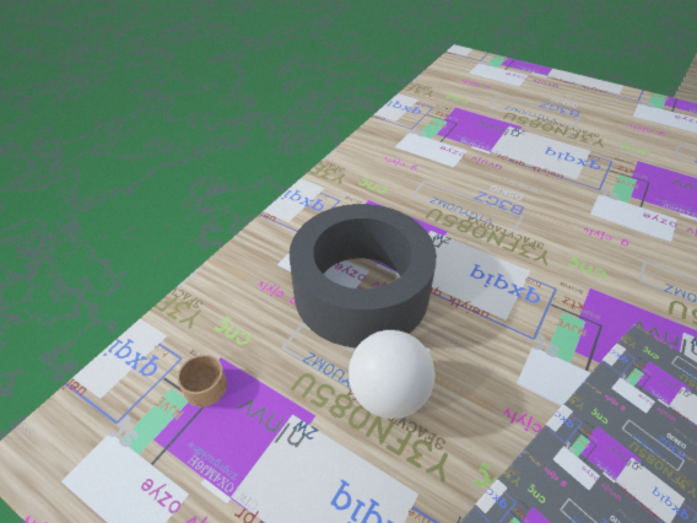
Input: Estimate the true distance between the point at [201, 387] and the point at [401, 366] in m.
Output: 0.147 m
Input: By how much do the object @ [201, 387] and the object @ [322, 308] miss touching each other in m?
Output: 0.072 m
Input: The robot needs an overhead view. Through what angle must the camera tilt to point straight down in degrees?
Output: 43 degrees
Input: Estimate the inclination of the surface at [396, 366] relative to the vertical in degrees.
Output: 68 degrees
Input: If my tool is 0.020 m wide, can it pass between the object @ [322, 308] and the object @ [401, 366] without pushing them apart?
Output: no
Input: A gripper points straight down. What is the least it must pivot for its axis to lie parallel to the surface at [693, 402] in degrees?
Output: 90 degrees
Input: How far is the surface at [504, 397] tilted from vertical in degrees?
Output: 90 degrees
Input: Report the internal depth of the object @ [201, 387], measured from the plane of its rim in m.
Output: 0.016 m
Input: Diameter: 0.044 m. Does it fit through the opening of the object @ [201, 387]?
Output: no
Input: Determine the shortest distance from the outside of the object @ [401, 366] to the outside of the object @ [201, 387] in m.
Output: 0.088 m
